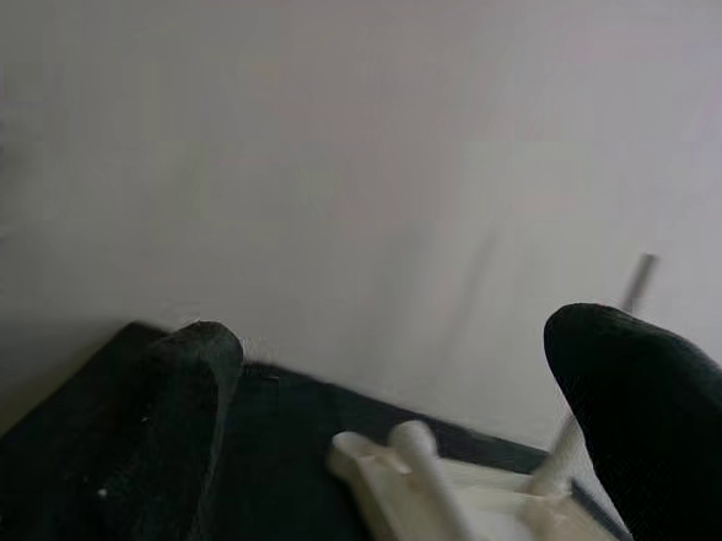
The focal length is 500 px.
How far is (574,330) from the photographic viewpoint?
9.1 centimetres

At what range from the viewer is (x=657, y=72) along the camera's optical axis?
84.2 centimetres

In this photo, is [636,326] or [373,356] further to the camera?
[373,356]

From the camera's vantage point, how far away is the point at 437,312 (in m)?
0.86

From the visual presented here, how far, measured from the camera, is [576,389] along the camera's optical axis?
8.8 cm

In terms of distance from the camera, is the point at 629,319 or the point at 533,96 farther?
the point at 533,96

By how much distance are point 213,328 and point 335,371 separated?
76.9 centimetres

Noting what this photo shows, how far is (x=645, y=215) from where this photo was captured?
2.861ft

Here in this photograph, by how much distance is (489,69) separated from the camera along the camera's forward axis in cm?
81.2

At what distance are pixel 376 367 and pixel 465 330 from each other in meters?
0.17

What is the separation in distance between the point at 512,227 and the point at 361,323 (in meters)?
0.31

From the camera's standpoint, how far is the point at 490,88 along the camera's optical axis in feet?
2.67

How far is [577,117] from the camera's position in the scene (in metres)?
0.83

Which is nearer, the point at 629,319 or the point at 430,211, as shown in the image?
the point at 629,319

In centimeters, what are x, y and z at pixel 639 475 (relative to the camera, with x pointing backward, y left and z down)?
(-7.1, -4.1, 3.0)

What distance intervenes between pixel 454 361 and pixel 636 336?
2.716 feet

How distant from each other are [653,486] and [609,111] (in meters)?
0.91

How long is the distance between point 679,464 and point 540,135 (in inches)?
33.31

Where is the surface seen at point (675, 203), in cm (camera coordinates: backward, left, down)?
(-87.5, -56.2, -12.0)

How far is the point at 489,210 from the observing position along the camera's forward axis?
838 mm

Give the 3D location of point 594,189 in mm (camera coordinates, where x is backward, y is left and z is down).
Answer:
(-854, -405, -139)
